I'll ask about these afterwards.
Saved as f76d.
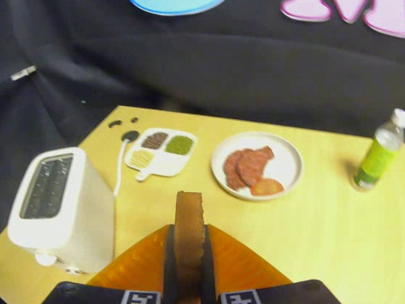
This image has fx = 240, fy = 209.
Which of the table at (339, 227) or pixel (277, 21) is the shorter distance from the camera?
table at (339, 227)

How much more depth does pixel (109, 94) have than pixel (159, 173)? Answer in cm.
27.5

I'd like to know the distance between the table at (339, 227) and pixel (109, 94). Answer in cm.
84.9

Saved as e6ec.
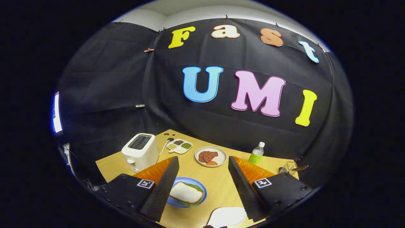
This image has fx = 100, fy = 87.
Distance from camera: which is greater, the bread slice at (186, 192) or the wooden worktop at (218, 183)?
wooden worktop

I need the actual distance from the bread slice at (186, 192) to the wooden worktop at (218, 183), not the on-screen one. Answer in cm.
16.7

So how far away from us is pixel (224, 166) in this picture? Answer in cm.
53.8

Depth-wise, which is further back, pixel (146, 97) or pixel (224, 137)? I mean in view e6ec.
pixel (146, 97)

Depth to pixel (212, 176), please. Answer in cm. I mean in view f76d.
53.4

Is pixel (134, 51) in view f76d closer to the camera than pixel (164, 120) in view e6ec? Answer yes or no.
Yes.

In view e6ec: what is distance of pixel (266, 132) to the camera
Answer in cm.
64.4

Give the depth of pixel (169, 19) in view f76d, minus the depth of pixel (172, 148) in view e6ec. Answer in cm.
-13.1

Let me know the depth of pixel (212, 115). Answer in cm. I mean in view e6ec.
78.3

